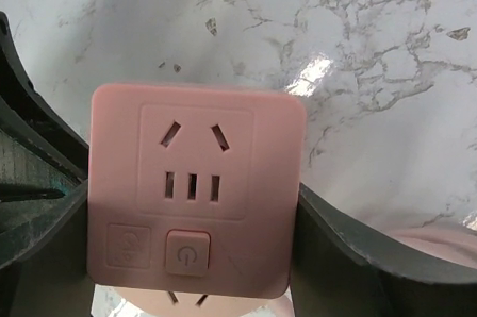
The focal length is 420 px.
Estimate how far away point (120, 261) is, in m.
0.117
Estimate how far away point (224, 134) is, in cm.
11.3
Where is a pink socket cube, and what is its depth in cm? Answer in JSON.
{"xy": [193, 194], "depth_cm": 11.6}
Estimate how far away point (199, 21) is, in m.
0.252
